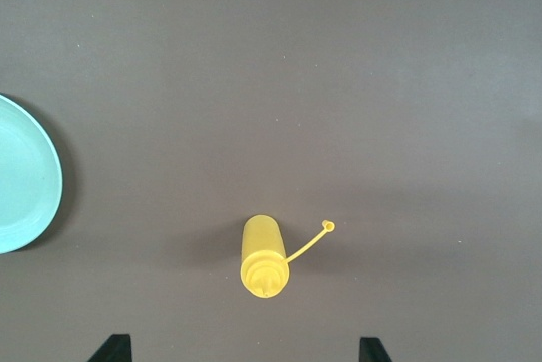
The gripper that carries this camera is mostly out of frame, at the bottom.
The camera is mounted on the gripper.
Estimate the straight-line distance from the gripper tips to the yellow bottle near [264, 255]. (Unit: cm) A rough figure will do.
21

